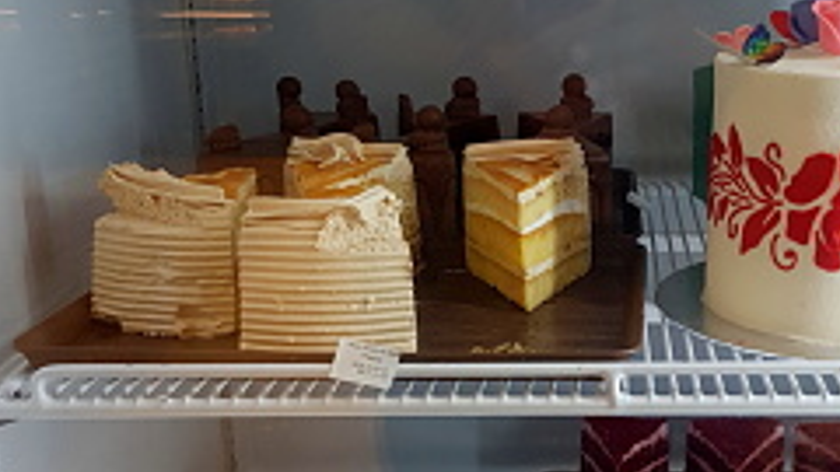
range to the cake stand tray located at (442, 326) = 1.3 meters
